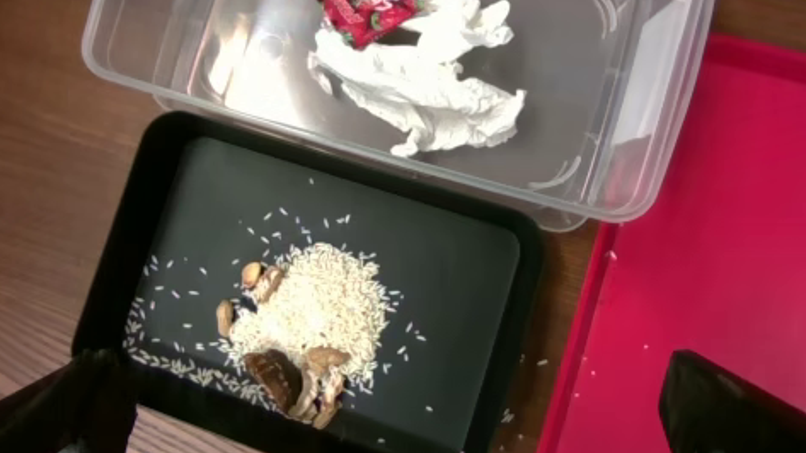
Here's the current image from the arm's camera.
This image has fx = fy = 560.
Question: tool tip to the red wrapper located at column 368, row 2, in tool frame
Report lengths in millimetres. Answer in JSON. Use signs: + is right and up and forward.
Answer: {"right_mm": -19, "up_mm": 19, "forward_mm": 307}

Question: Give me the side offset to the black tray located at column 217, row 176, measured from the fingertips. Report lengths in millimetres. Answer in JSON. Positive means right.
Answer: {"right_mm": -128}

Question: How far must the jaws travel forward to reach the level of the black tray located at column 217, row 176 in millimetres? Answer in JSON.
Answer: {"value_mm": 284}

